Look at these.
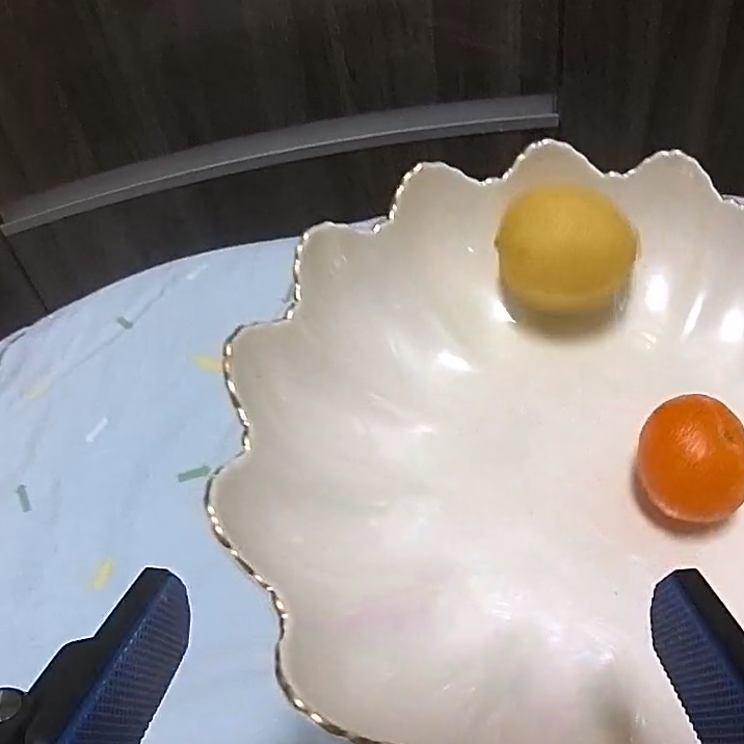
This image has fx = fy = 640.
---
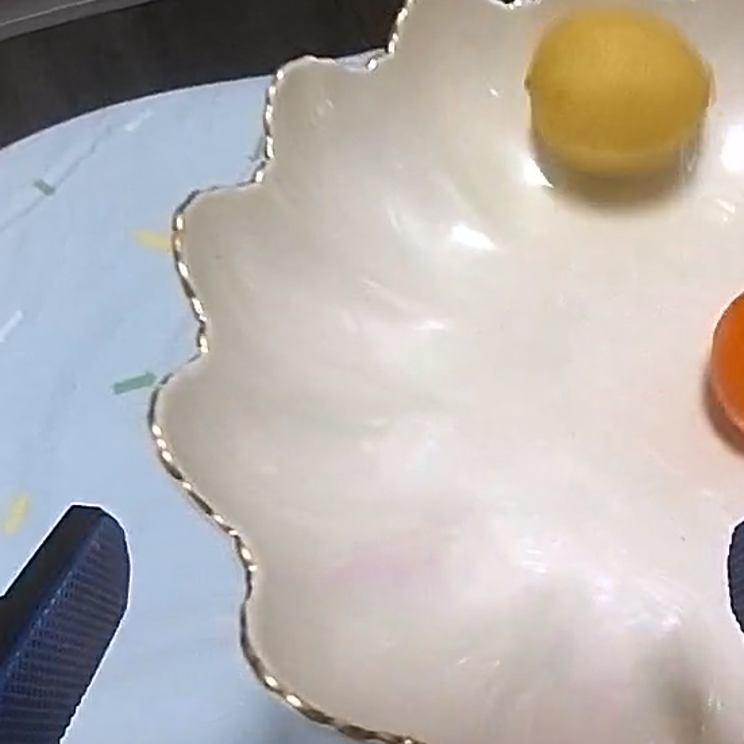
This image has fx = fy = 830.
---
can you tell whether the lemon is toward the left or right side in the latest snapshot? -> right
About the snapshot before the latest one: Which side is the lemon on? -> right
